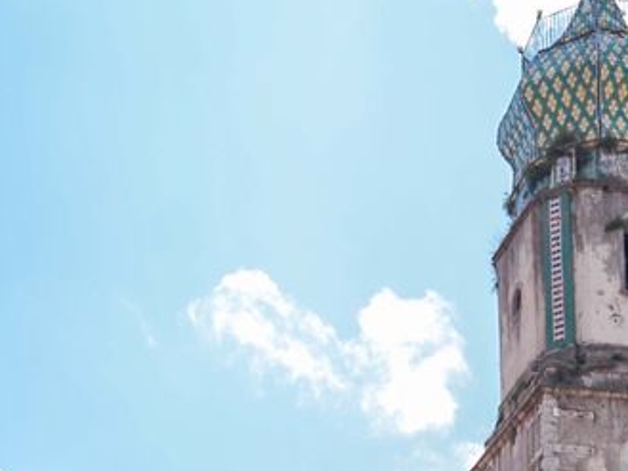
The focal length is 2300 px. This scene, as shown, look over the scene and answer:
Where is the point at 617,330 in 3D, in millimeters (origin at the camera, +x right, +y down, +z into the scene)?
(4422, 1391, 33539)

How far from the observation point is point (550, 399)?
106ft

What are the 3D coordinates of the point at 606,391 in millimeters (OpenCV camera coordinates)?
(4148, 2223, 32704)

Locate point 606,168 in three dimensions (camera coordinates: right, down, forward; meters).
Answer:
(4.38, -1.00, 34.52)

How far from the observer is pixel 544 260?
34103 millimetres

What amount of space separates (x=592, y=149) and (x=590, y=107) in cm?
68

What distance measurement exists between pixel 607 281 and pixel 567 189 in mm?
1482

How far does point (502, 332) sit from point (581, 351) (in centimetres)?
296

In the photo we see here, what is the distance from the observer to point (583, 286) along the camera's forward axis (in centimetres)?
3369

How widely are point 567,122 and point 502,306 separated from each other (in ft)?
10.4

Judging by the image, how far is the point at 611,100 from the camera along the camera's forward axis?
35108 mm

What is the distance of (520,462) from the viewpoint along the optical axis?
3338 centimetres

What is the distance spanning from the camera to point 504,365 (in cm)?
3577

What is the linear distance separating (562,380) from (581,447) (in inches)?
39.6

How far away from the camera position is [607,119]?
35017 millimetres

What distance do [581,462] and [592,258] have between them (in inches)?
128

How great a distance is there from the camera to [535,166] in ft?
116

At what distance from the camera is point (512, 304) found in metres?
35.5
